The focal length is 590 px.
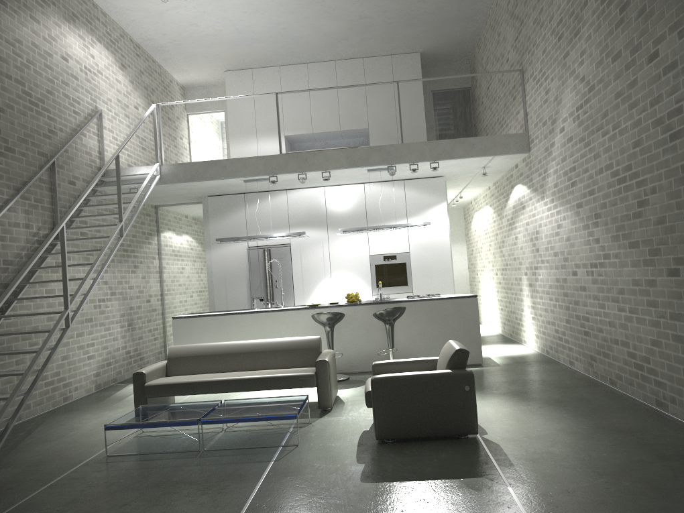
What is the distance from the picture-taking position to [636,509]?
3.20 metres

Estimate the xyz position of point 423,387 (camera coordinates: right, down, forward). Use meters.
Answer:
(0.65, 1.06, 4.78)

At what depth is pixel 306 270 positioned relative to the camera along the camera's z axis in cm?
1044

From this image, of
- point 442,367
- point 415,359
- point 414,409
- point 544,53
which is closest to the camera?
point 414,409

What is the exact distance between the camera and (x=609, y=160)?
5870mm

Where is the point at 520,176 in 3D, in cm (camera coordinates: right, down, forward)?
(284, -128, 945)

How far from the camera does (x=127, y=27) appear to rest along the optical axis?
10.4 meters

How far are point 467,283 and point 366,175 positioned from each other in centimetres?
713

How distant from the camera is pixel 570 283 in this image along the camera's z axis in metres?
7.37

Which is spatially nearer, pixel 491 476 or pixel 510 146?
pixel 491 476

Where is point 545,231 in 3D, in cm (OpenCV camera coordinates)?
(284, -35, 829)

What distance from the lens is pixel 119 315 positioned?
9428mm

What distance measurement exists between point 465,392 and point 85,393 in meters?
5.72

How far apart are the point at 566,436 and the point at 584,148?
11.0ft

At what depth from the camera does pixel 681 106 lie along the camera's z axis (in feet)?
14.5

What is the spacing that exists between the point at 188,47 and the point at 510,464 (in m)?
10.1

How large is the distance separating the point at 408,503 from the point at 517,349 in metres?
6.60

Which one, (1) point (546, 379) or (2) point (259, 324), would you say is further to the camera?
(2) point (259, 324)

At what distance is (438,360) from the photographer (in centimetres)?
543

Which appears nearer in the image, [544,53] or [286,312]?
[544,53]

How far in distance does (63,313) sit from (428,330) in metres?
4.70

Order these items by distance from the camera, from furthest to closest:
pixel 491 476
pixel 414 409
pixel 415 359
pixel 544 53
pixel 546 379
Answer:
1. pixel 544 53
2. pixel 546 379
3. pixel 415 359
4. pixel 414 409
5. pixel 491 476

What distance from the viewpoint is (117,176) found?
767cm
